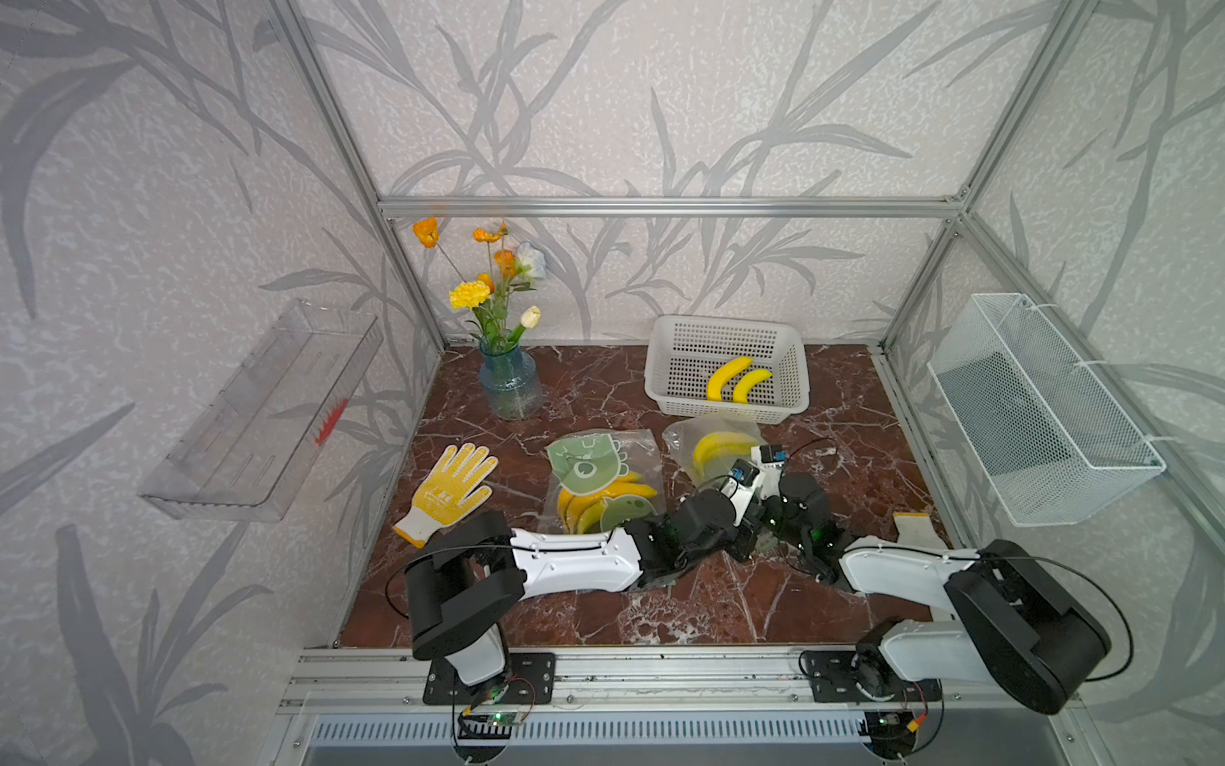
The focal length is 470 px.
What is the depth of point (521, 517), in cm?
92.8
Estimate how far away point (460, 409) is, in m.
1.11
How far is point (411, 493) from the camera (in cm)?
96.3
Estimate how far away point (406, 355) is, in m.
1.12
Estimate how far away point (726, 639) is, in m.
0.79
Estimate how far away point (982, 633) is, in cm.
45.1
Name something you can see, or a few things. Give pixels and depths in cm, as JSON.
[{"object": "blue glass vase", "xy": [510, 382], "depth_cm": 100.3}, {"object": "artificial flower bouquet", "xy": [487, 297], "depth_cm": 87.9}, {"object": "aluminium front rail", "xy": [324, 678], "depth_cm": 76.0}, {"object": "yellow work glove", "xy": [453, 489], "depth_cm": 95.8}]
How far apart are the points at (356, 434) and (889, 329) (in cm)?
127.2
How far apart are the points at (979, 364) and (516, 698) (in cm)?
113.5
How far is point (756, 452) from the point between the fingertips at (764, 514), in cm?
10.3
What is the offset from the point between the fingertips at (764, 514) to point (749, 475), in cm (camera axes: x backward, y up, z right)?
10.3, 8.3, -4.7
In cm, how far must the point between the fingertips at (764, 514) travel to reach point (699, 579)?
18.7
